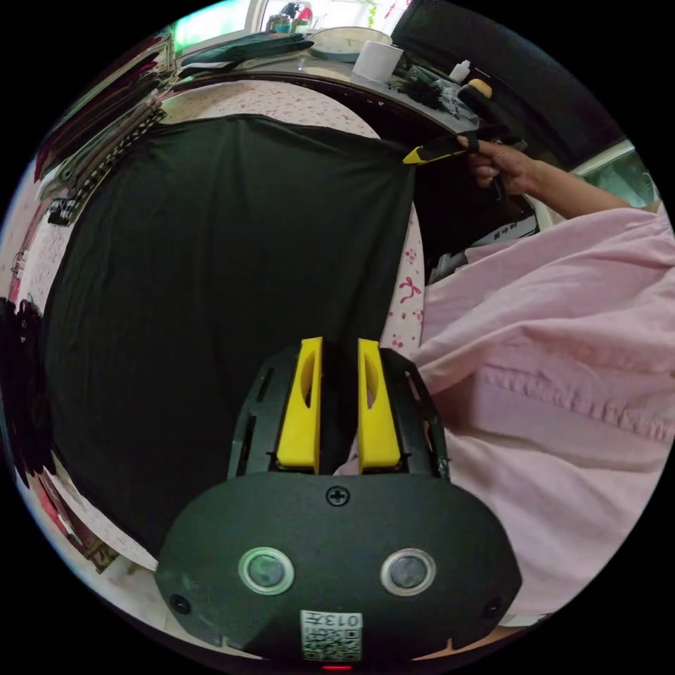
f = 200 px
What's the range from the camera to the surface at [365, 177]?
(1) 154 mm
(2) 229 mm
2
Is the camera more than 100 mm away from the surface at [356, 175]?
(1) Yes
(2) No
1
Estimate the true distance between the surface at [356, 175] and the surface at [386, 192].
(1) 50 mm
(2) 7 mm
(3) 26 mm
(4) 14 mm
1
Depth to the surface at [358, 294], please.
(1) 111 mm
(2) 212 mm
2
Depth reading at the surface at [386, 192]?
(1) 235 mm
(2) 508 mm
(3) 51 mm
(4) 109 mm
1
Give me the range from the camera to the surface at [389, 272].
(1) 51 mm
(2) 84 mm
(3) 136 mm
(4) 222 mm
4
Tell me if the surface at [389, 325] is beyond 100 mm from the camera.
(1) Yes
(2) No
1
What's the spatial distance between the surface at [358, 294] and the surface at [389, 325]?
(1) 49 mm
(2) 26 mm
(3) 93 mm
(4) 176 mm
1
